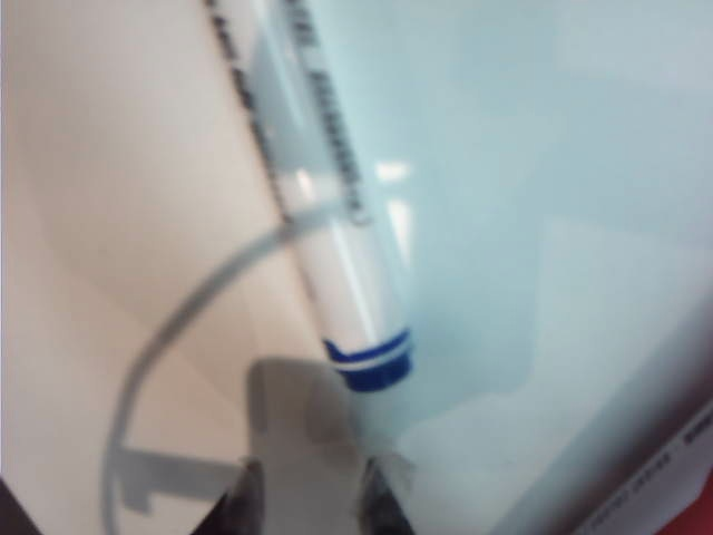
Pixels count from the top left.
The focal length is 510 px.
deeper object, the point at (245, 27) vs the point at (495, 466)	point at (495, 466)
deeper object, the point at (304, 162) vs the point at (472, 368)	point at (472, 368)
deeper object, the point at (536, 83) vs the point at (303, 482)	point at (303, 482)
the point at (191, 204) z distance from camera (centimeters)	10
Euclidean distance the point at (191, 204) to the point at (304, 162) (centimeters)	3
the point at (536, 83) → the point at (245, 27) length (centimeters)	5
